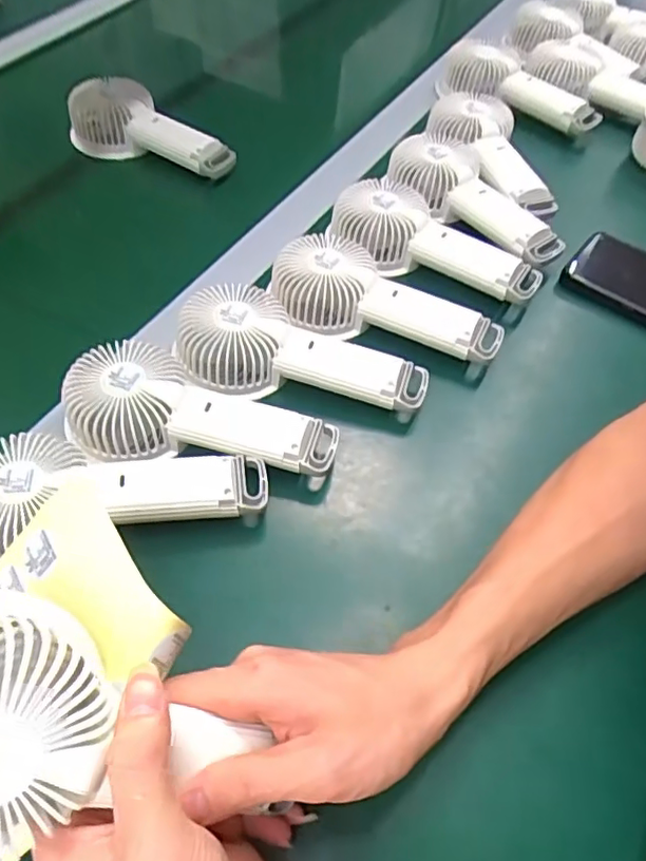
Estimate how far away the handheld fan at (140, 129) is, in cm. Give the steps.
Edges: (69, 122), (235, 152)
Actual size ≈ 15.8 cm
Apparent size = √((235 - 69)² + (152 - 122)²) = 169 px
Focal length ≈ 610 px
Depth = focal length × actual size / apparent size = 610 × 15.8 / 169 = 57.0 cm
